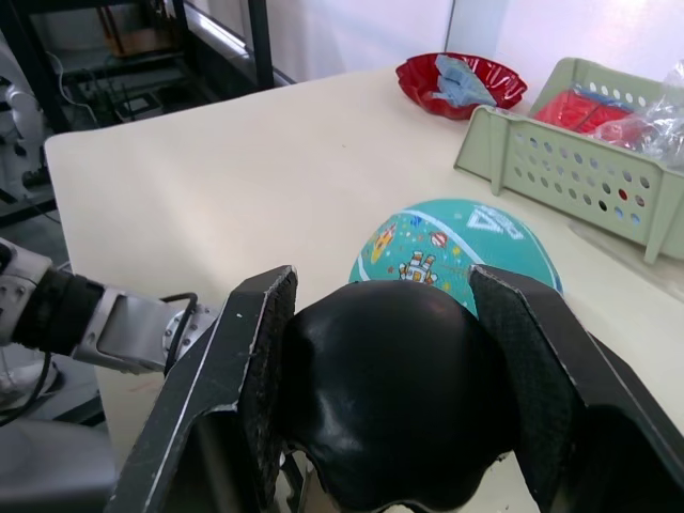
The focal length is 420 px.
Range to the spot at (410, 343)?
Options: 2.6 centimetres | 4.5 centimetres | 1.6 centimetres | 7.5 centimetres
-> 7.5 centimetres
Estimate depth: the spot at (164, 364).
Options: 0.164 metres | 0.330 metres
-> 0.330 metres
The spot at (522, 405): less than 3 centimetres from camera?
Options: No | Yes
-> No
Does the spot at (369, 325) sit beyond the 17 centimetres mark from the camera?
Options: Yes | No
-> No
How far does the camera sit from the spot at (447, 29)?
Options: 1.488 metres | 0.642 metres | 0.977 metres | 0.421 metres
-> 0.977 metres
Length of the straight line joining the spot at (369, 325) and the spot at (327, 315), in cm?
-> 0.9 centimetres.
